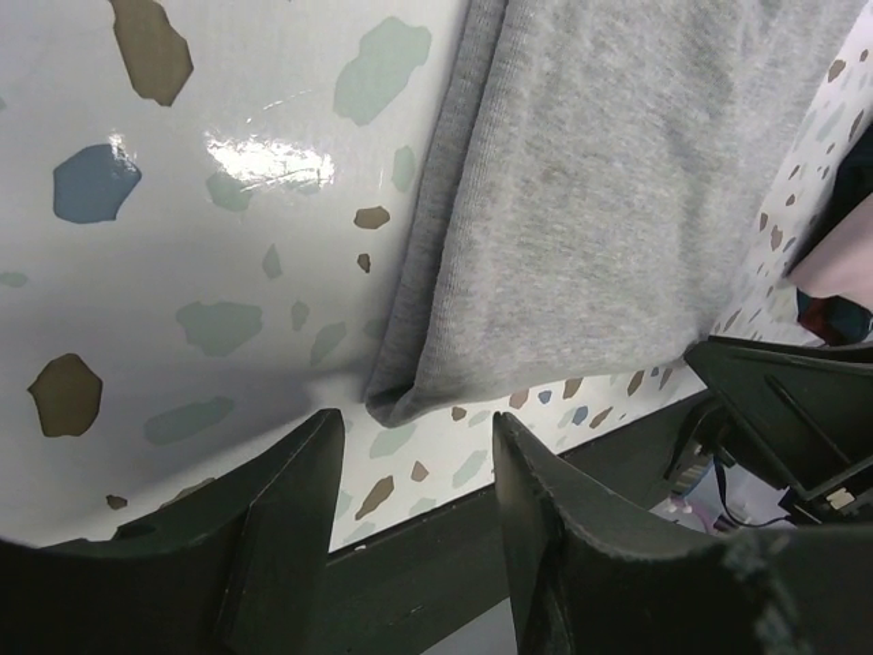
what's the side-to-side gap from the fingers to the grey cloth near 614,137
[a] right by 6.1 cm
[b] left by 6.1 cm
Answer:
a
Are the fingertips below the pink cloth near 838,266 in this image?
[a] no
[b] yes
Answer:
b
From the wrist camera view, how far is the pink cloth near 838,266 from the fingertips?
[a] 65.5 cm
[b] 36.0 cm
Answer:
b
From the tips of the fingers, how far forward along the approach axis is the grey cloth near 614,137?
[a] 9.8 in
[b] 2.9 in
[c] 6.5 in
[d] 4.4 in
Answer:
b
